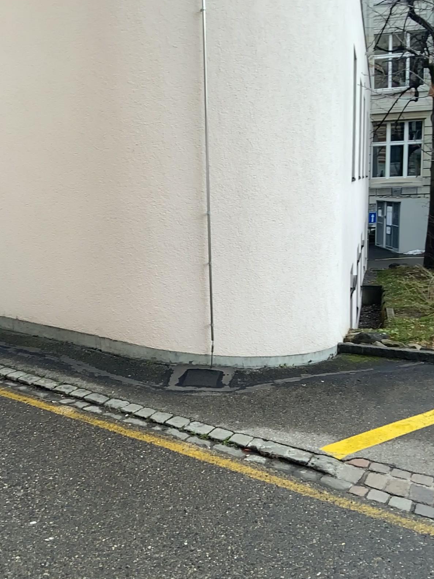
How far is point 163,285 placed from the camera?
15.8 feet

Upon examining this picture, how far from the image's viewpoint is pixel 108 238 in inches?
193

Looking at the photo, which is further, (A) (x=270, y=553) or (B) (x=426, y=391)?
(B) (x=426, y=391)

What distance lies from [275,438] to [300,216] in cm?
207

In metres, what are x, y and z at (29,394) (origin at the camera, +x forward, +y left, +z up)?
(4.32, 1.41, -0.79)

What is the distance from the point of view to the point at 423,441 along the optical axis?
3578 mm

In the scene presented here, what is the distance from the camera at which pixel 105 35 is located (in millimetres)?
4554

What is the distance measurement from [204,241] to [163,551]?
267cm

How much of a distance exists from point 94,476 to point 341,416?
173cm

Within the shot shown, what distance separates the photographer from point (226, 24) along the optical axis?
4421mm

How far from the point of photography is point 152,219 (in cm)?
473

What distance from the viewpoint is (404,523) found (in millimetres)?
2741

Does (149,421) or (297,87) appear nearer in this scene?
(149,421)

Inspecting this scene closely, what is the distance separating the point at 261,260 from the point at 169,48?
181cm

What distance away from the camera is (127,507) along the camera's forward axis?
2.85 meters

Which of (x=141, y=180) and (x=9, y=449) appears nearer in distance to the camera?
(x=9, y=449)

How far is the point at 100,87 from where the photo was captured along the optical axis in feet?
15.4

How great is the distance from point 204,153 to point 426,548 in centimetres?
314

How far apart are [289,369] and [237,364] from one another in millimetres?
443

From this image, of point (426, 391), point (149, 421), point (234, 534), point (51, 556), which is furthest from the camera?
point (426, 391)

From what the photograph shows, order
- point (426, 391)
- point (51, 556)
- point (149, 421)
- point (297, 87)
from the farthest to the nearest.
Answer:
point (297, 87), point (426, 391), point (149, 421), point (51, 556)

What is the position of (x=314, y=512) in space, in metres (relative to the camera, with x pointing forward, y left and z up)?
(2.83, -0.47, -1.07)

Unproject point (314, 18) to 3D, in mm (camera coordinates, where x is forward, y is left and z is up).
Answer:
(4940, -821, 2286)
